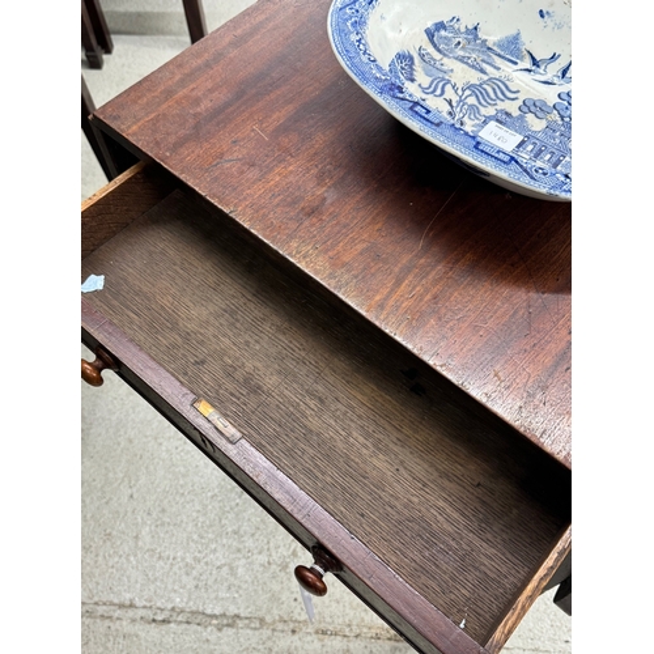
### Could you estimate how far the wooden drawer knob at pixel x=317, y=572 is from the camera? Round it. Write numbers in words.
Eighty-four centimetres

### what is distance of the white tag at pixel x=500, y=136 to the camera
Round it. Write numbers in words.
One hundred one centimetres

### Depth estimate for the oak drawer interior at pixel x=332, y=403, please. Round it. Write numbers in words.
Ninety-four centimetres

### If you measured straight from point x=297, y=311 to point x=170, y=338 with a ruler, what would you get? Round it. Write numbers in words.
Twelve centimetres

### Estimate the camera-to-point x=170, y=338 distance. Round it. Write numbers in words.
Ninety-six centimetres

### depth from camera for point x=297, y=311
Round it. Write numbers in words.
Ninety-eight centimetres

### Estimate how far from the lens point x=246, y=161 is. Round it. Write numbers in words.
Ninety-seven centimetres

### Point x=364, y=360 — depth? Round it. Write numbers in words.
Ninety-six centimetres

